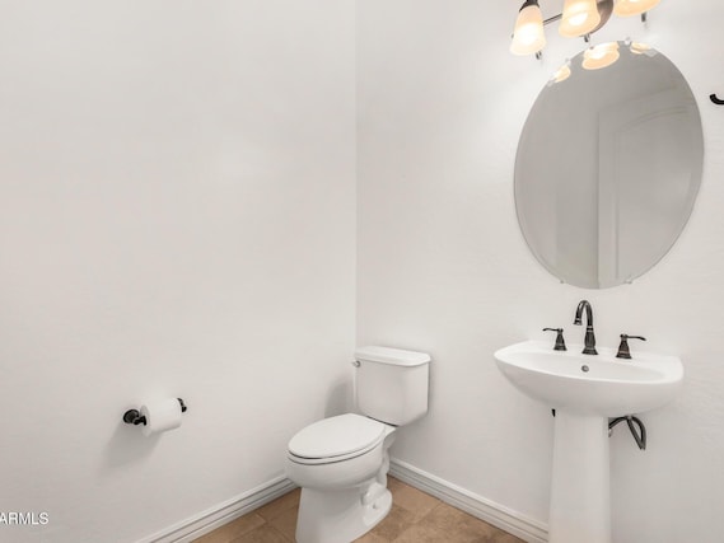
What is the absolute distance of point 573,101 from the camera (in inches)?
55.6

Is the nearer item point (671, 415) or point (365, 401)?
point (671, 415)

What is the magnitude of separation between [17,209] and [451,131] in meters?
1.66

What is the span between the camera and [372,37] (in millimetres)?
2085

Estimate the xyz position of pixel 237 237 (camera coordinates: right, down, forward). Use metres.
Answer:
(-0.56, -0.15, 1.69)

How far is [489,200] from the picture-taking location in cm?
163

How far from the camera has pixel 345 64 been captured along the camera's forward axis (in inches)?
83.8

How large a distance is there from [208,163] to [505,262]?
1321mm

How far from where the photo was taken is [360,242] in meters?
2.16

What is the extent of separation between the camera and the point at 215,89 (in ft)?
5.30

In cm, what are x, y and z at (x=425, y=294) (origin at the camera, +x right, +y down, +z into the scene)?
(32, 11, 186)

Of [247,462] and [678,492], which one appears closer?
[678,492]

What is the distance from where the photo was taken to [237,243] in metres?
1.68

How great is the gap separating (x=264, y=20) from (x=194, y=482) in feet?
6.81

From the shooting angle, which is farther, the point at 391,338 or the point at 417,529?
the point at 391,338

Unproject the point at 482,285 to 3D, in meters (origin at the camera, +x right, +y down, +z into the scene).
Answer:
(0.53, 0.06, 1.65)

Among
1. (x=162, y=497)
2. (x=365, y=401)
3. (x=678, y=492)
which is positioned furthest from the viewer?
(x=365, y=401)

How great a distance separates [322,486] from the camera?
1402 mm

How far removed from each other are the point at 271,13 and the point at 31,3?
95 cm

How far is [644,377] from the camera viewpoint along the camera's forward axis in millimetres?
1133

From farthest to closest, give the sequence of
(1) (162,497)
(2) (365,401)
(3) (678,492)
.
1. (2) (365,401)
2. (1) (162,497)
3. (3) (678,492)

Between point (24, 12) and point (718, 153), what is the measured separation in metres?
2.19

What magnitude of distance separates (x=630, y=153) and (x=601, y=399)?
2.80 ft
